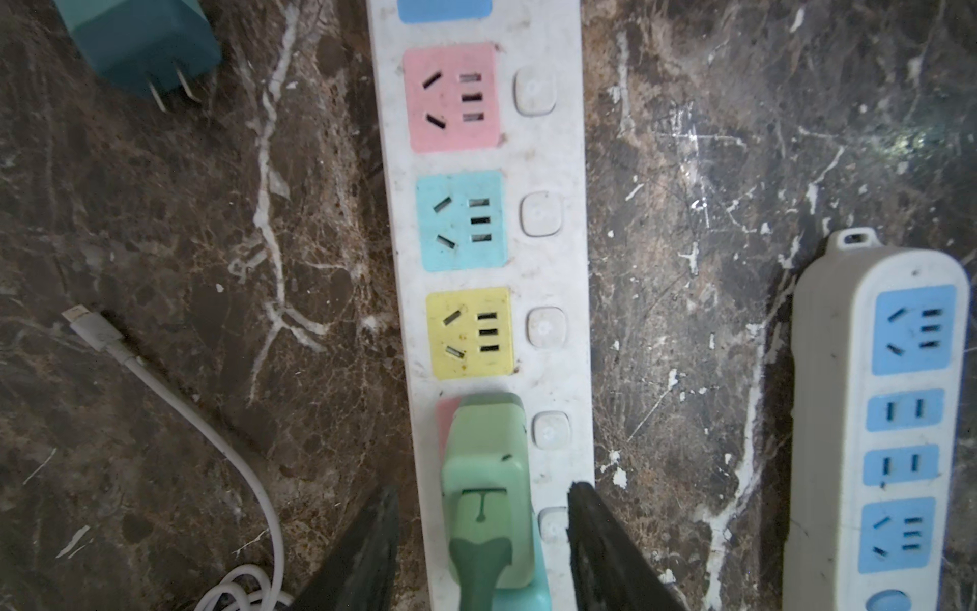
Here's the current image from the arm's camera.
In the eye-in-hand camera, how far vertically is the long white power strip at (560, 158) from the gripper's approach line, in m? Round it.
up by 0.08
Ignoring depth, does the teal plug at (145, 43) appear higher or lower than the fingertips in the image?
higher
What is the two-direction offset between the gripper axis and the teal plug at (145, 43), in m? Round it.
left by 0.13, up by 0.11
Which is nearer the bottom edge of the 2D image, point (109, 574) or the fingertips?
point (109, 574)
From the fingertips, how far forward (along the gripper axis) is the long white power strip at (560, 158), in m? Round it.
0.08
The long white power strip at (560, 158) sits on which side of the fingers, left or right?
right
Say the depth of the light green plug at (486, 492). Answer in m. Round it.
0.10
